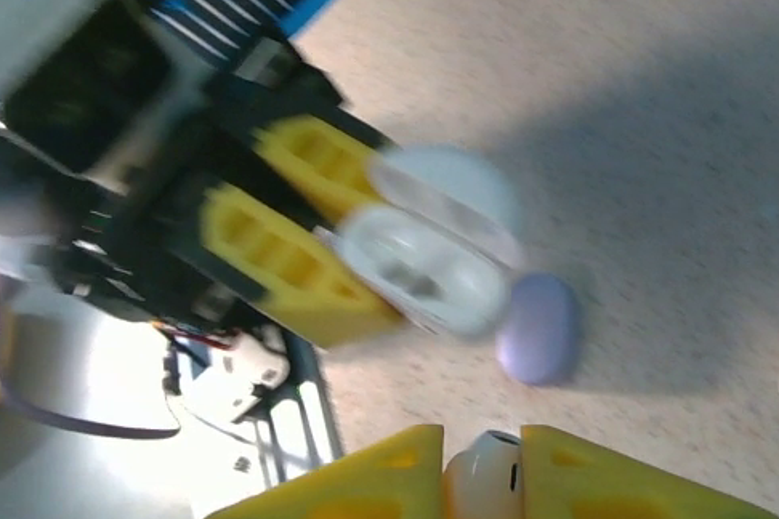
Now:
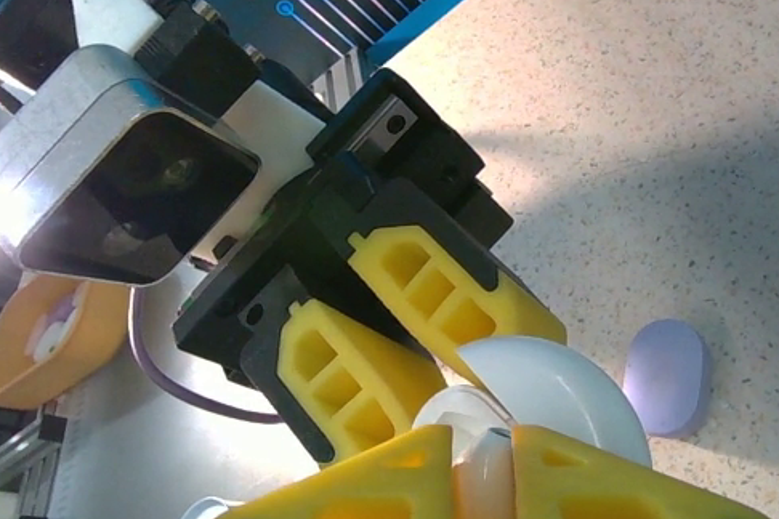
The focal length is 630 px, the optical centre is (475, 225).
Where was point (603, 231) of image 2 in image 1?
hidden
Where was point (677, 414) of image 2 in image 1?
[550, 362]
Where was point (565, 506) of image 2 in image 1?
on the gripper
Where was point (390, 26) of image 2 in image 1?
hidden
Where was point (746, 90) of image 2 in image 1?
[591, 55]
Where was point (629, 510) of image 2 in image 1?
on the gripper
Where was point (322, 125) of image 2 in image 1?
moved
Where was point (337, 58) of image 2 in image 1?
hidden
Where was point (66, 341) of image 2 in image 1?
out of view
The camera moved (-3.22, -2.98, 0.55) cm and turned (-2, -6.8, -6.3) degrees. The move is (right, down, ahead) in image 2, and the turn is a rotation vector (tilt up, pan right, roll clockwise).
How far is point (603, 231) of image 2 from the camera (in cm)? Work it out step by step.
Match in image 1: hidden, so can't triangulate
Depth ≈ 40.8 cm
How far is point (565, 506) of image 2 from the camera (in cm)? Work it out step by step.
Match in image 1: it moves with the camera, so can't triangulate
Depth ≈ 6.8 cm
